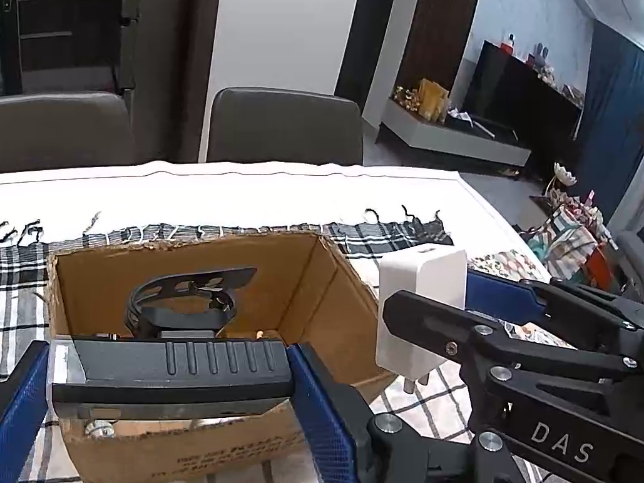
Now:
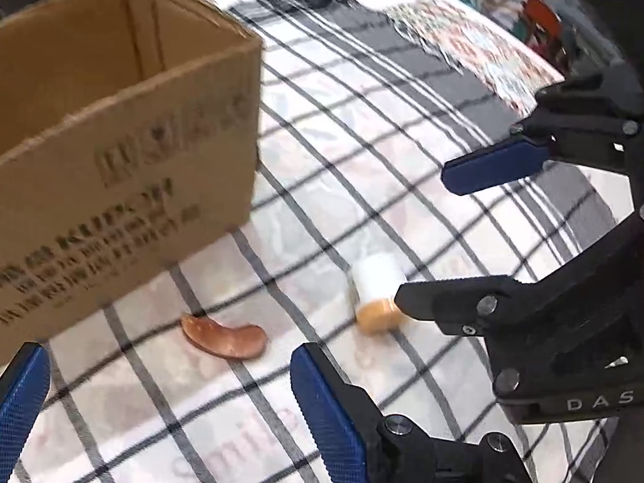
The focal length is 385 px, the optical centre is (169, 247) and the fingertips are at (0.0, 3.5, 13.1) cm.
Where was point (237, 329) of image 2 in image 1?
out of view
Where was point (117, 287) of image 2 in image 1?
[224, 467]
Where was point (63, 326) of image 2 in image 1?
[173, 479]
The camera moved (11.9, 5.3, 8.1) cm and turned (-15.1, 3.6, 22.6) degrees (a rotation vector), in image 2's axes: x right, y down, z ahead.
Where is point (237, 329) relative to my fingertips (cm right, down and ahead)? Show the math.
Match in image 1: out of view, so can't triangulate
Depth by eye ≈ 23.5 cm
Right of the camera = (x - centre x) · depth / focal length = (237 - 169) · 23.5 / 385 = 4.2 cm
Down from the camera = (y - centre y) · depth / focal length = (329 - 247) · 23.5 / 385 = 5.0 cm
From the fingertips = (right, down, depth) - fingertips = (4.2, 5.0, 23.5) - (0.0, 3.5, 13.1) = (4.2, 1.5, 10.4) cm
Between the fingers? no
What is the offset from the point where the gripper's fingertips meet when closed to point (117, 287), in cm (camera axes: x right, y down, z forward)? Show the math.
Match in image 1: (224, 467)
Lens distortion: too large to triangulate
Depth by eye ≈ 24.9 cm
Right of the camera = (x - centre x) · depth / focal length = (117 - 169) · 24.9 / 385 = -3.4 cm
Down from the camera = (y - centre y) · depth / focal length = (287 - 247) · 24.9 / 385 = 2.6 cm
From the fingertips = (right, down, depth) - fingertips = (-3.4, 2.6, 24.9) - (0.0, 3.5, 13.1) = (-3.4, -0.9, 11.8) cm
Between the fingers? no
